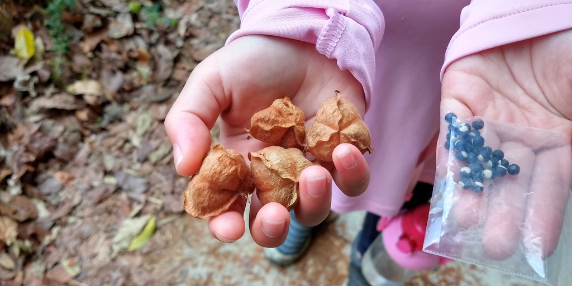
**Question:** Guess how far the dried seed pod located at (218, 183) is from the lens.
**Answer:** 0.206 meters.

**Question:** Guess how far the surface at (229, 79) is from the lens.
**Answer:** 0.226 meters.

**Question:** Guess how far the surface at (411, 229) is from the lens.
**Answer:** 0.307 meters.

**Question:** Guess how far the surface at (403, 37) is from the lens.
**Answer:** 0.249 meters.

